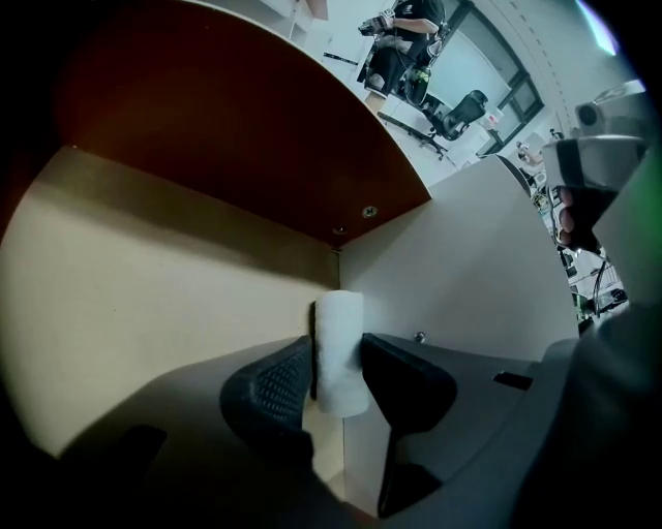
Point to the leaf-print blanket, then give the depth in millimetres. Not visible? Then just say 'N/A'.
N/A

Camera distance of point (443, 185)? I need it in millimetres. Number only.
92

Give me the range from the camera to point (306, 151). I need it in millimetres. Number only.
70

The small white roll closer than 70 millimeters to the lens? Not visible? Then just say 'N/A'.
No

